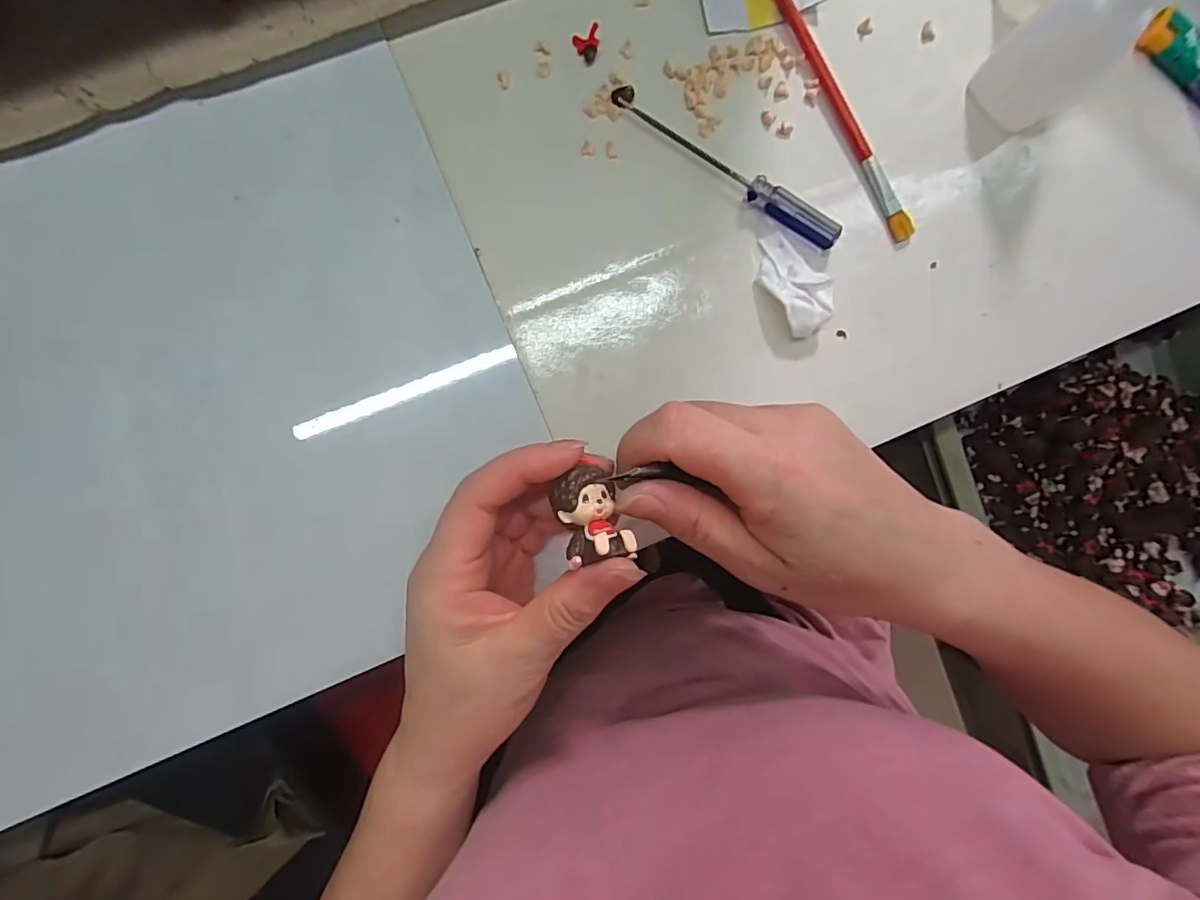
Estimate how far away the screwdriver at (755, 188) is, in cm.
27.6
